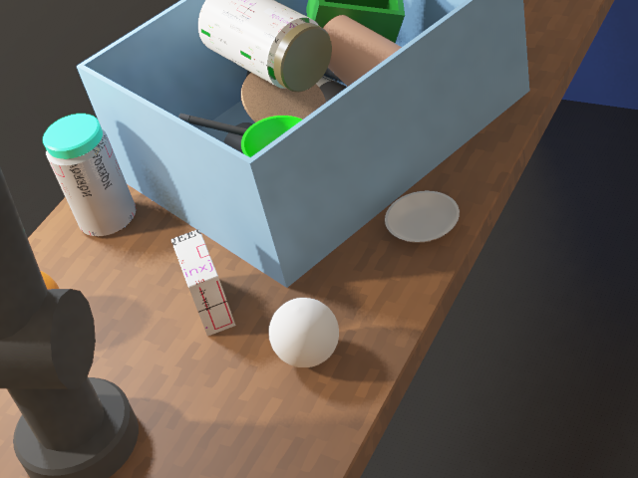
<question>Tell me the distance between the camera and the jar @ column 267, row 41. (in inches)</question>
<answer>46</answer>
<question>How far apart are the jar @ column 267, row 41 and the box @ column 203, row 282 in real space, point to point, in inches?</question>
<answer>11</answer>
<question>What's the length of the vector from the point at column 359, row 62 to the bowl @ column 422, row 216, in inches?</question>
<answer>7</answer>
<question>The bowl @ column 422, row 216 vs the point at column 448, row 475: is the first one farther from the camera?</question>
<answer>no</answer>
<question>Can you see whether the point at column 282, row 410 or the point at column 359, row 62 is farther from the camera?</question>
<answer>point at column 359, row 62</answer>
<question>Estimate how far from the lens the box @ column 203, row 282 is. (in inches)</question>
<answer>42</answer>
